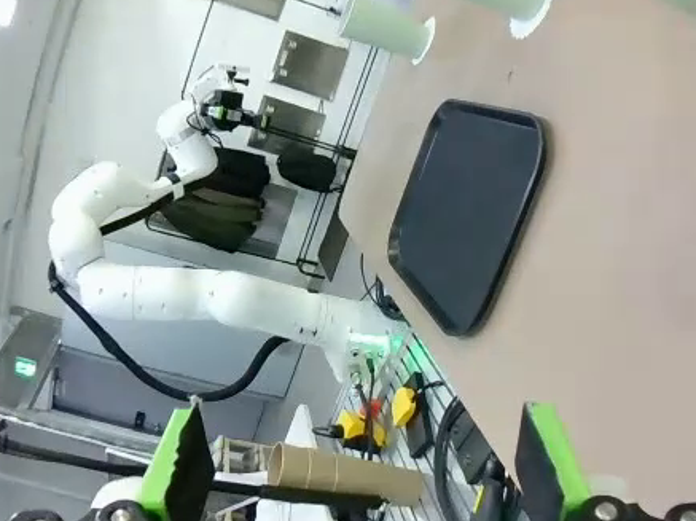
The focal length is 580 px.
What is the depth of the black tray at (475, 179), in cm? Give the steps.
Real size ≈ 26.7 cm
Edges: (427, 308), (501, 108)
Apparent size = √((501 − 427)² + (308 − 108)²) = 213 px
Depth = focal length × real size ÷ apparent size = 580 × 26.7 ÷ 213 = 72.7 cm
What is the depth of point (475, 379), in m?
0.595
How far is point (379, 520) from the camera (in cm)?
92.3
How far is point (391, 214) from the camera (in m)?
0.979
